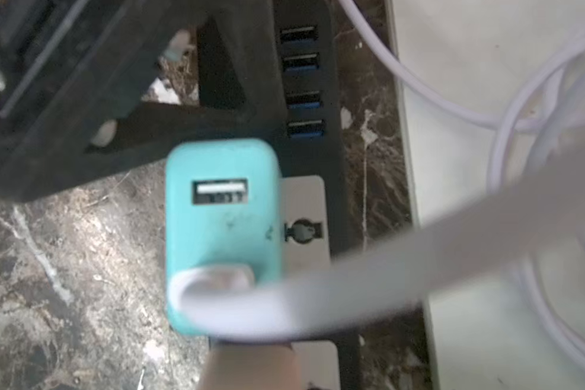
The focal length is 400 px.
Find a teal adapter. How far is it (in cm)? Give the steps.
Location: (223, 176)
Edge pixels: (165, 214), (280, 210)
Size in the image = √((280 − 165)² + (214 − 210)²) = 115 px
Real size ≈ 2.6 cm
Depth = focal length × real size ÷ size in the image = 400 × 2.6 ÷ 115 = 9.0 cm
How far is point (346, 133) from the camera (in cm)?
16.3
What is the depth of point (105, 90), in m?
0.066
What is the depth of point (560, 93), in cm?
14.1
